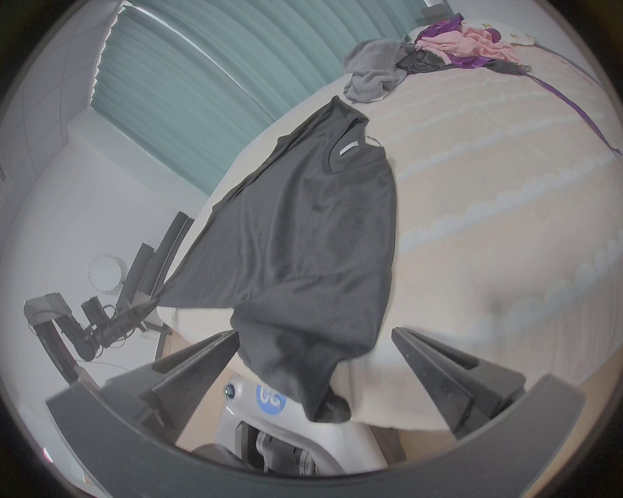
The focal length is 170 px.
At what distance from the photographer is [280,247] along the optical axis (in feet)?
0.645

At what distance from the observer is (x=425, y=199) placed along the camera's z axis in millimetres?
123

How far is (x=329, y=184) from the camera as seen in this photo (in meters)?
0.206

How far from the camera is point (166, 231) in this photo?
1.772 meters

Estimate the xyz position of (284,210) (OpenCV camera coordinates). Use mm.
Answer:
(-37, -53, 229)

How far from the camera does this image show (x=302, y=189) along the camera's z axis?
241mm

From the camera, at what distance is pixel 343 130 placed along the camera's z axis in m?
0.259

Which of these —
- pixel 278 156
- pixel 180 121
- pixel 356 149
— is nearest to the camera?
pixel 356 149

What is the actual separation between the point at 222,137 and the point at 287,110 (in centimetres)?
85.2

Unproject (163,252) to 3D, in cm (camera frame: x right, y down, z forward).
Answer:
(-185.2, 3.7, 169.2)

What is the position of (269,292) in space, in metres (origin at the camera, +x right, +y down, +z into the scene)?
(-0.041, 0.042, 0.158)

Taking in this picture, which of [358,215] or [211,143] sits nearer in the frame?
[358,215]

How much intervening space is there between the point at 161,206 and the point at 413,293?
9.132 feet

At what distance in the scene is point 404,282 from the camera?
4.20 inches

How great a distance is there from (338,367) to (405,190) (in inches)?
6.31

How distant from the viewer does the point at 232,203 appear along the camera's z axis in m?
0.459

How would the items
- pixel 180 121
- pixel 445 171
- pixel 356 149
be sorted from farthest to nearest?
pixel 180 121
pixel 356 149
pixel 445 171

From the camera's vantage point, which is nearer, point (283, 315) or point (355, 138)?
point (283, 315)

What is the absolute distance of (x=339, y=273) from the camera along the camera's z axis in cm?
13.5

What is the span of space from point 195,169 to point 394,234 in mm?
2801

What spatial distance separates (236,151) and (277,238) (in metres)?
2.091

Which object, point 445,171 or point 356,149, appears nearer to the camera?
point 445,171

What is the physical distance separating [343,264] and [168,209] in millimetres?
2714
